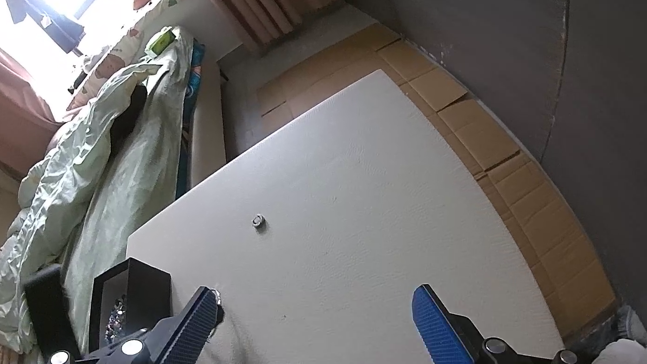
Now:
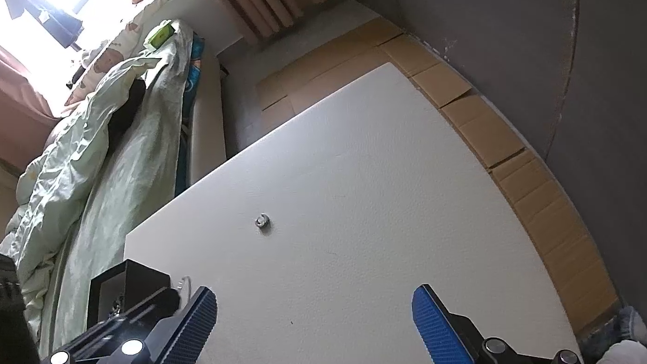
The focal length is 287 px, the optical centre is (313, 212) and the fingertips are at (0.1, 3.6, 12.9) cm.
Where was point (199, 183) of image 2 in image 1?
[198, 186]
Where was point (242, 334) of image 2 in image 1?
[240, 333]
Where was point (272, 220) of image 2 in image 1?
[268, 220]
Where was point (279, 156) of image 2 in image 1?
[275, 160]
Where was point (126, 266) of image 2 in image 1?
[128, 264]
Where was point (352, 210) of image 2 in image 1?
[343, 211]
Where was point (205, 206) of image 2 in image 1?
[204, 208]
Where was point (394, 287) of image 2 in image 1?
[391, 287]
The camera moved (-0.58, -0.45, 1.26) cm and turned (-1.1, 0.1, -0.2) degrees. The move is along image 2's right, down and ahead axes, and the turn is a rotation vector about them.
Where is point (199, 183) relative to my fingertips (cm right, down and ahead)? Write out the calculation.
Same point in image 1: (198, 186)
Lens distortion: small
Without the rotation = (198, 186) rotated by (1.1, -0.1, 0.2) degrees = (197, 180)
Shift in y = 180 - 183 = -3 px, too small to triangulate
Estimated depth ≈ 34.0 cm
Right of the camera ≈ -14.4 cm
Down from the camera ≈ -3.6 cm
From the fingertips = (right, down, depth) - fingertips = (-14.4, -3.6, 34.0) - (0.1, 3.6, 12.9) = (-14.5, -7.2, 21.1) cm
Between the fingers? no
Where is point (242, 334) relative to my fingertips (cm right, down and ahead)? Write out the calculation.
Same point in image 1: (240, 333)
Lens distortion: too large to triangulate
Estimated depth ≈ 22.3 cm
Right of the camera ≈ -6.1 cm
Down from the camera ≈ 10.4 cm
From the fingertips = (right, down, depth) - fingertips = (-6.1, 10.4, 22.3) - (0.1, 3.6, 12.9) = (-6.2, 6.8, 9.4) cm
Between the fingers? no
